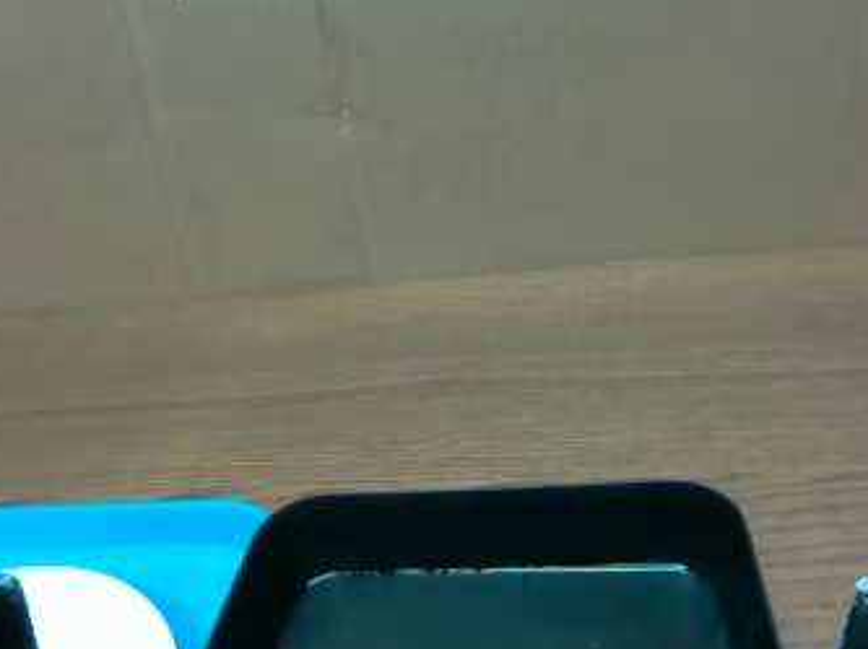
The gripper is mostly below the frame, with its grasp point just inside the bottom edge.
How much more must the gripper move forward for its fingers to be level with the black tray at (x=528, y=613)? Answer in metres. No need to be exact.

about 0.18 metres

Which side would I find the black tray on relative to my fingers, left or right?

right

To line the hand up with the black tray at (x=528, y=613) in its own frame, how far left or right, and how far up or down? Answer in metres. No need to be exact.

0.04 metres to the right, then 0.17 metres down

